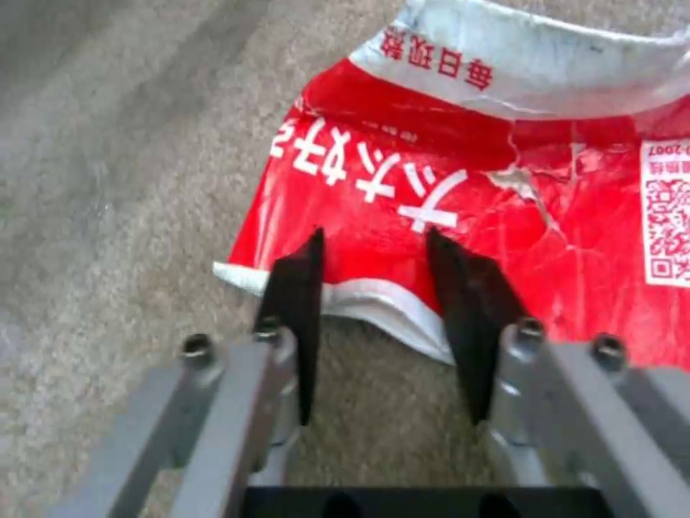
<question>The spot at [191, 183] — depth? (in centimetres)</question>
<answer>18.6 cm</answer>
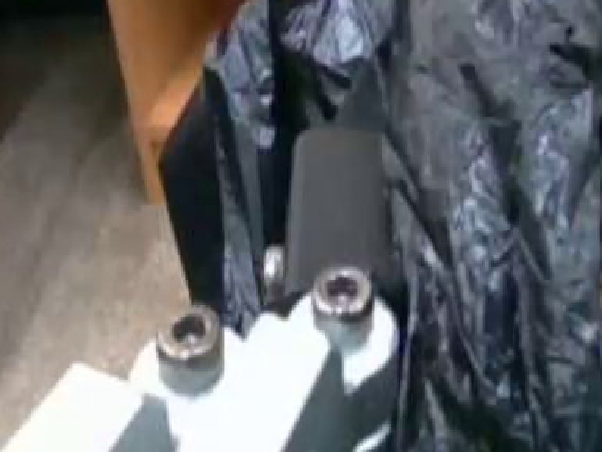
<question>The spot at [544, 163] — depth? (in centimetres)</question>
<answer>9.0 cm</answer>
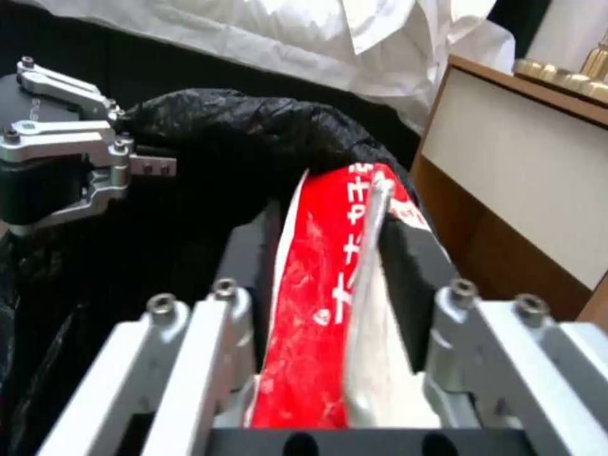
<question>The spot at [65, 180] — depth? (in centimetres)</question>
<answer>16.3 cm</answer>
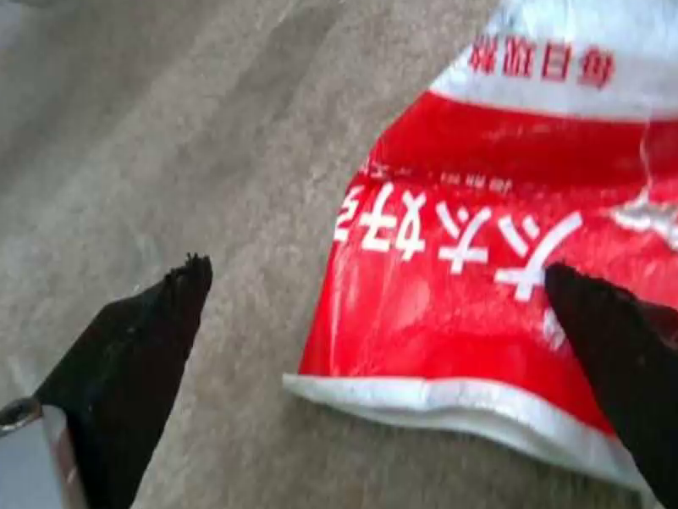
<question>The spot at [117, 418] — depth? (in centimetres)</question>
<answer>7.6 cm</answer>
